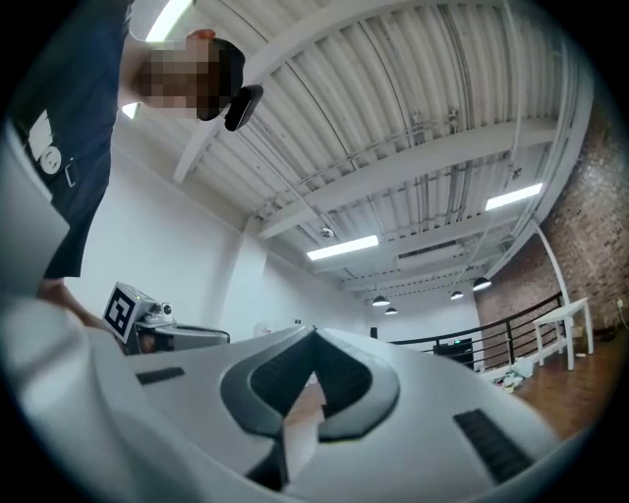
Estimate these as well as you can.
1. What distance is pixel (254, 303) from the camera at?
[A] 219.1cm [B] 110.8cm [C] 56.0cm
A
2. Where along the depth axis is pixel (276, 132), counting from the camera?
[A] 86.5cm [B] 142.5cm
B
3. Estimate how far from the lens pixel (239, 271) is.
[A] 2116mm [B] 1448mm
A
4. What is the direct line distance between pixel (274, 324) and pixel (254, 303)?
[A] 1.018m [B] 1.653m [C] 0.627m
C
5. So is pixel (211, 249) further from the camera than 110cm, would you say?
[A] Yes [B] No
A
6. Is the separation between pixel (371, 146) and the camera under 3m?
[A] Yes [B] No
A
